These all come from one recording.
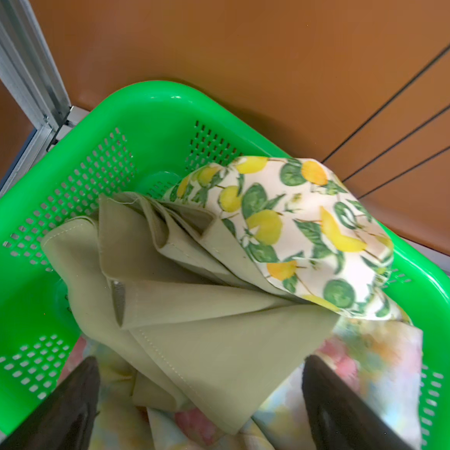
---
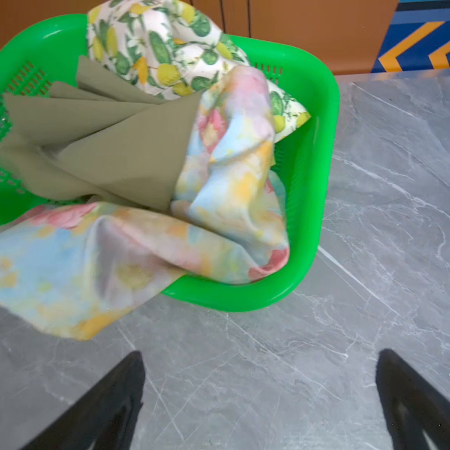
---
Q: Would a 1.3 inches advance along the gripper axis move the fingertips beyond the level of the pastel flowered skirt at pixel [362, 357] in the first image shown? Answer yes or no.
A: no
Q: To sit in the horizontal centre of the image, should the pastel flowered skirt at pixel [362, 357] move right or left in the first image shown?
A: left
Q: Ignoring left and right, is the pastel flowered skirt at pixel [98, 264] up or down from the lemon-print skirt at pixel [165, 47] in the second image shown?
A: down
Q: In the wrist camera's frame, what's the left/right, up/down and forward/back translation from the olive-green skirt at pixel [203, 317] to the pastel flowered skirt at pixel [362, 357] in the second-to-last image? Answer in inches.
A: right 4.4; down 1.1; forward 0.3
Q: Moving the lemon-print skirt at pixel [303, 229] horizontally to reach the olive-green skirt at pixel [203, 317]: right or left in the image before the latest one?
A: left
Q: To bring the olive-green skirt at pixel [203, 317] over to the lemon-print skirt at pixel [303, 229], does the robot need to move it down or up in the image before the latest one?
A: up
